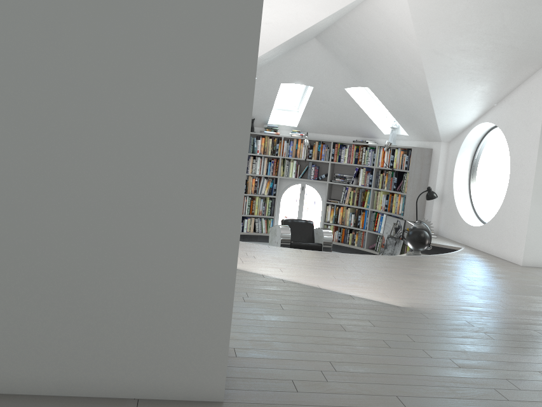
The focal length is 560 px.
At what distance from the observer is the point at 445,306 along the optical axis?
179 inches

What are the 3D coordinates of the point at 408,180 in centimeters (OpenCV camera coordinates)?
(224, -38, 923)

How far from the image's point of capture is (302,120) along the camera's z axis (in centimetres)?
1062

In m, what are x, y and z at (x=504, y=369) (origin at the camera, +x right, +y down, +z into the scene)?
(1.32, 0.94, 3.25)

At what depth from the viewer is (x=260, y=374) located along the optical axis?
9.16ft

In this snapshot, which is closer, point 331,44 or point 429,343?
point 429,343

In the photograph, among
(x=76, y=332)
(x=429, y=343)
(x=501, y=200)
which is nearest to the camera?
(x=76, y=332)

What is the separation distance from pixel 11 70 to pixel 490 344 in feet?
10.5

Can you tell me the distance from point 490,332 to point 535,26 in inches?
146

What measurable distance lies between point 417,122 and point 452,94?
144 cm

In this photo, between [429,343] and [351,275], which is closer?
[429,343]

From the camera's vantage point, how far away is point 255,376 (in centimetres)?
277

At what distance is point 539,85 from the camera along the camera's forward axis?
22.5ft

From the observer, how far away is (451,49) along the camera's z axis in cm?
652

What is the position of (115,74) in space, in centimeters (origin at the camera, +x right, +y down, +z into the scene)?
(-62, -52, 223)

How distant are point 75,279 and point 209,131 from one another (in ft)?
2.69

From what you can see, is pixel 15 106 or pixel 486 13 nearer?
pixel 15 106

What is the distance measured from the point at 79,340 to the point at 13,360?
0.27 m

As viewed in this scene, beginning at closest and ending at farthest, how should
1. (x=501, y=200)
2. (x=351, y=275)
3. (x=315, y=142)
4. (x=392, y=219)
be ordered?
(x=351, y=275) < (x=392, y=219) < (x=315, y=142) < (x=501, y=200)

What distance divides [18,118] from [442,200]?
782cm

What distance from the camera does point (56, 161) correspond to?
7.32 feet

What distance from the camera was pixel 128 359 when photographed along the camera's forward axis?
7.78 feet

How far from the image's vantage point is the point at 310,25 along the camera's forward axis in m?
6.13
